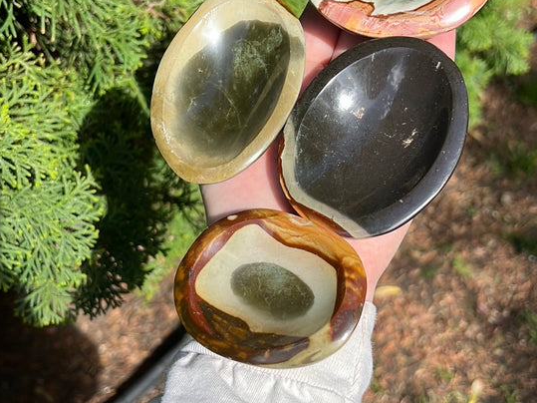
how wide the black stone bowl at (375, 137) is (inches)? 2.3 in wide.
